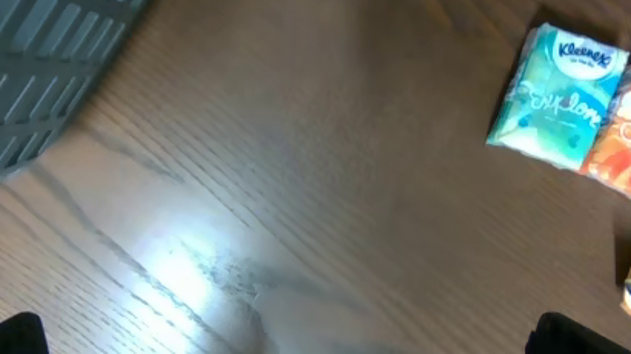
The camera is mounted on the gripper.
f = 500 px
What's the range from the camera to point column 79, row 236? 33 cm
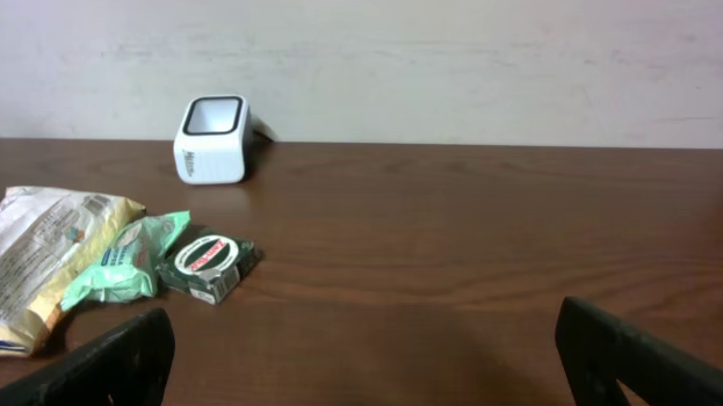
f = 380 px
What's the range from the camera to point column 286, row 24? 53 cm
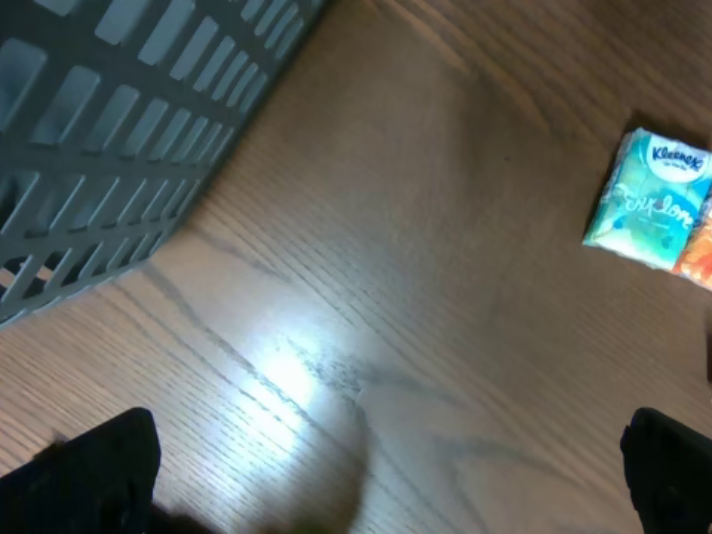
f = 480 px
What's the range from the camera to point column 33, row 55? 12 cm
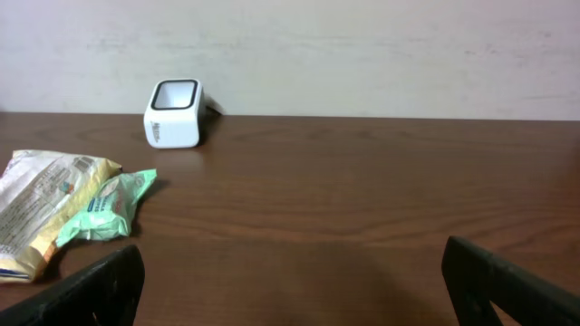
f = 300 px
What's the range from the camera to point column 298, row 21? 52 cm
